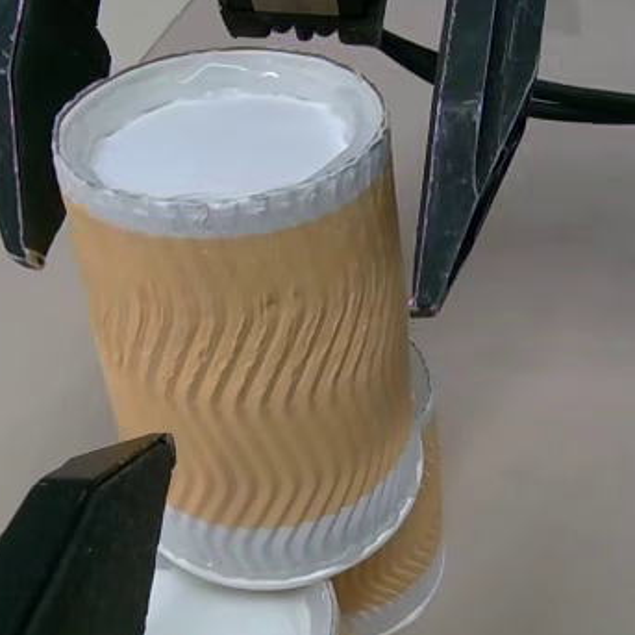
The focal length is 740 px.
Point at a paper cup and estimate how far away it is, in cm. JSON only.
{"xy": [247, 276], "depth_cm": 10.8}
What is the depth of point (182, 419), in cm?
12.6
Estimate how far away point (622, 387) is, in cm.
30.4
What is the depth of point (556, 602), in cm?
23.6
